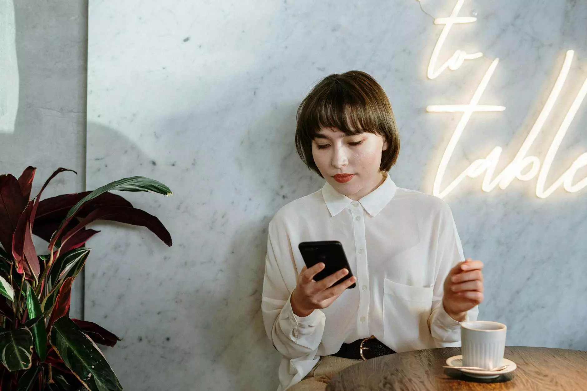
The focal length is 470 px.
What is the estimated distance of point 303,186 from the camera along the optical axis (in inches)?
63.2

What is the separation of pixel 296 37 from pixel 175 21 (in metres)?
0.40

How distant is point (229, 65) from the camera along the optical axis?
5.08 ft

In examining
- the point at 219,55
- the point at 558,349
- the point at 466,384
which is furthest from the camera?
the point at 219,55

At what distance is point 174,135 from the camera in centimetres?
154

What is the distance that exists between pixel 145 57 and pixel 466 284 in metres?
1.18

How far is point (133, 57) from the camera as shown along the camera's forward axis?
1.51m

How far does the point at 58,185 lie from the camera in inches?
60.1

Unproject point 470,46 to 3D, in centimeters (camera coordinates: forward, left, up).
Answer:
(158, -59, 50)

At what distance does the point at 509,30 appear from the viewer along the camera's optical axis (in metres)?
1.58

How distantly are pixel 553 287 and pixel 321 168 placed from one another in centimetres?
94

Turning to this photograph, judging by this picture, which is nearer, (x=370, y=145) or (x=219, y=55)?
(x=370, y=145)

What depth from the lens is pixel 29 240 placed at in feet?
3.77

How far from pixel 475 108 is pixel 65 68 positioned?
1351mm

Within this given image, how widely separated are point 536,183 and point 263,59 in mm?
1010

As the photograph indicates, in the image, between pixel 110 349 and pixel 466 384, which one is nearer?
pixel 466 384

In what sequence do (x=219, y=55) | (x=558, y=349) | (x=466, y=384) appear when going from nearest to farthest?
(x=466, y=384), (x=558, y=349), (x=219, y=55)

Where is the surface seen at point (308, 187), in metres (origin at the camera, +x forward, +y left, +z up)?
(1.61, -0.05, 0.03)

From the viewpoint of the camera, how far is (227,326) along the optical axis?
1.57m

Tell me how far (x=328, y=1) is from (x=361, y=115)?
51 centimetres

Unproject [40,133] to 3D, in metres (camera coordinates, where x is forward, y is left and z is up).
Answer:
(1.52, 0.82, 0.20)

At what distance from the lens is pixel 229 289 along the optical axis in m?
1.57
